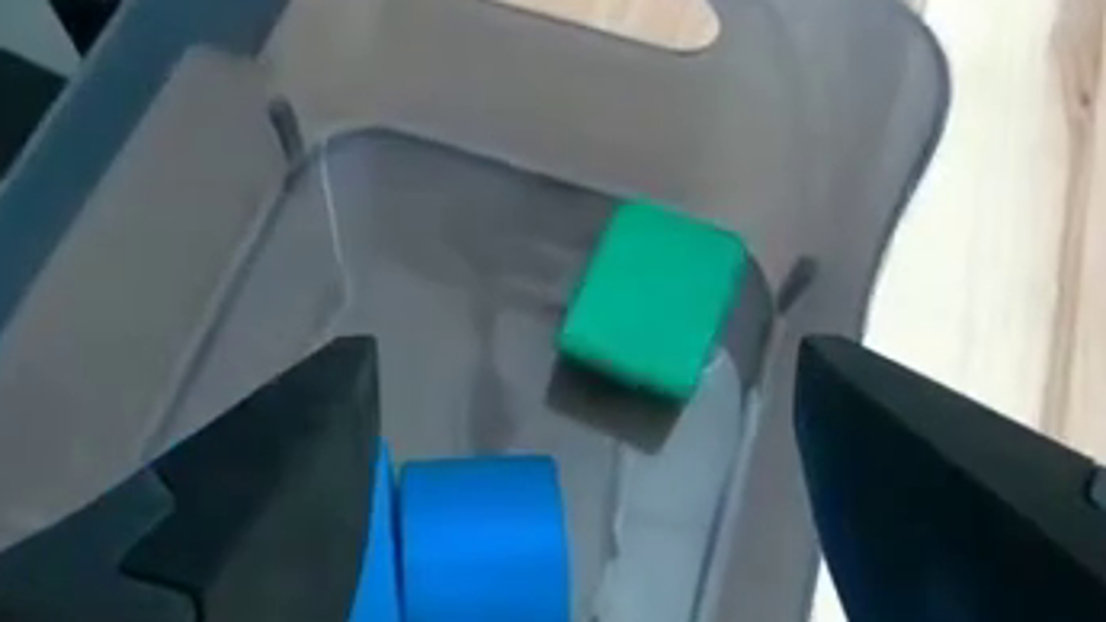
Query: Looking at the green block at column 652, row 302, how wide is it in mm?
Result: 29
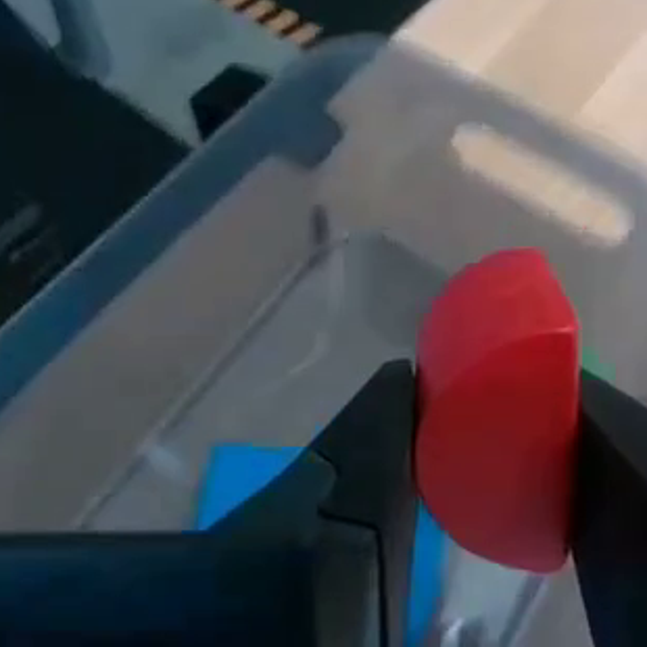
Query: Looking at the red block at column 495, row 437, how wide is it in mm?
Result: 20
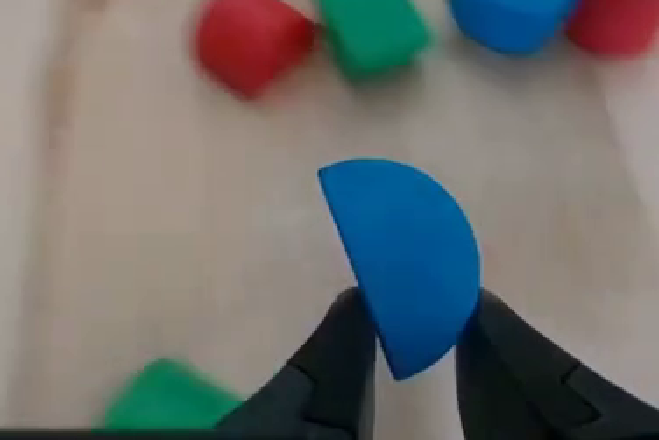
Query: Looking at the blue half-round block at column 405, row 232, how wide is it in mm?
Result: 21
